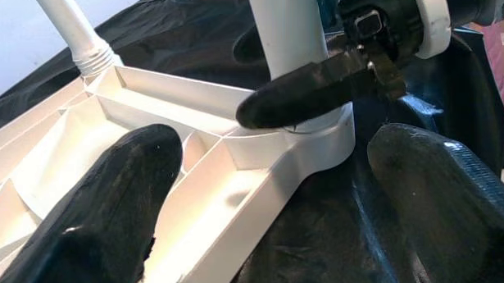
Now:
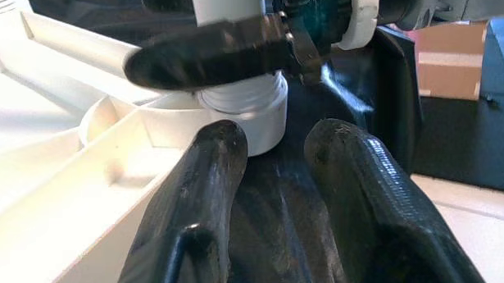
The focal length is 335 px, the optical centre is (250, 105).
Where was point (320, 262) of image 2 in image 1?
[403, 265]
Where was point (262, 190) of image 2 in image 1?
[340, 201]
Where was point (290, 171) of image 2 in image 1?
[365, 181]
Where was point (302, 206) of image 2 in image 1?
[380, 213]
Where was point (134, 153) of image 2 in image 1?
[223, 177]
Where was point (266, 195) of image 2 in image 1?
[344, 205]
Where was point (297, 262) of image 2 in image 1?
[381, 265]
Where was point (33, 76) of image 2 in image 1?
[132, 120]
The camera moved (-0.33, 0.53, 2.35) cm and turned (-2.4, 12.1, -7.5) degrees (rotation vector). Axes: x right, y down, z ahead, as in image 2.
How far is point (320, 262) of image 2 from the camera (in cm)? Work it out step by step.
Same point in image 1: (403, 265)
Lens distortion: small
Corrected for the turn = (403, 265) rotated by (2.4, -12.1, 7.5) degrees = (303, 251)
Parallax in x = 303 - 320 = -17 px
Pixels from centre = 303 - 250 = 53 px
Depth = (focal length × move right - pixels from centre × move ahead) / parallax = (335 × (-0.33) - 53 × 2.35) / (-17) = (-110.55 - 124.55) / (-17) = -235.1 / (-17) = 13.8 cm
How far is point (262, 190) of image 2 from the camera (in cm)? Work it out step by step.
Same point in image 1: (340, 201)
Lens distortion: small
Corrected for the turn = (340, 201) rotated by (2.4, -12.1, 7.5) degrees = (255, 189)
Parallax in x = 255 - 262 = -7 px, too small to triangulate
Estimated depth ≈ 17.6 cm
